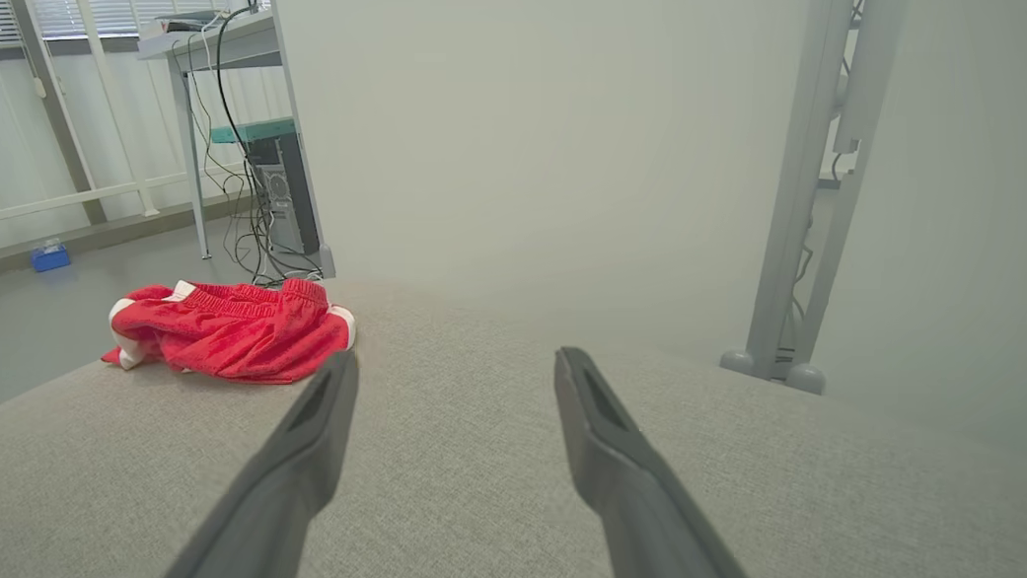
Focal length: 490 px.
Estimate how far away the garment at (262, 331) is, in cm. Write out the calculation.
Physical span ~ 20.0 cm
Edge pixels: (111, 331), (356, 331)
Span in the image = 356 - 111 = 245 px
Distance from the camera = focal length * physical span / span in the image = 490 * 20.0 / 245 = 40.0 cm
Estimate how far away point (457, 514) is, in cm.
25.2
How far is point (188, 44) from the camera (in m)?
1.229
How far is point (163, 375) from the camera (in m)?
0.430
